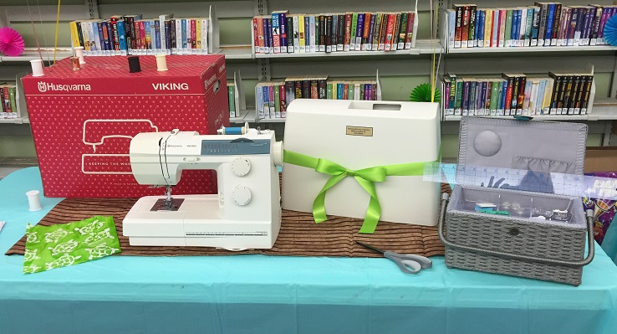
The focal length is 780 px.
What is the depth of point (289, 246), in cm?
200.2
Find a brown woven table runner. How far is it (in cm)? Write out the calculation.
Location: (287, 241)
Opposite edges: (22, 238), (441, 244)
Size in the image = √((441 - 22)² + (244 - 238)²) = 419 px
True size ≈ 109.2 cm
Depth = focal length × true size / size in the image = 780 × 109.2 / 419 = 203.3 cm
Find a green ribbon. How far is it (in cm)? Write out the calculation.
Location: (361, 179)
Opposite edges: (284, 161), (421, 174)
Size in the image = √((421 - 284)² + (174 - 161)²) = 138 px
True size ≈ 36.5 cm
Depth = focal length × true size / size in the image = 780 × 36.5 / 138 = 206.3 cm
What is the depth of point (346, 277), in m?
1.882
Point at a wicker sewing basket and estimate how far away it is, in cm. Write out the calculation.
Location: (522, 202)
Opposite edges: (516, 120), (521, 276)
Size in the image = √((521 - 516)² + (276 - 120)²) = 156 px
True size ≈ 37.4 cm
Depth = focal length × true size / size in the image = 780 × 37.4 / 156 = 187.0 cm
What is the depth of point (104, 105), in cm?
216.1
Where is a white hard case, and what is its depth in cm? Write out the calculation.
Location: (364, 152)
Opposite edges: (285, 144), (439, 184)
Size in the image = √((439 - 285)² + (184 - 144)²) = 159 px
True size ≈ 41.8 cm
Depth = focal length × true size / size in the image = 780 × 41.8 / 159 = 205.1 cm
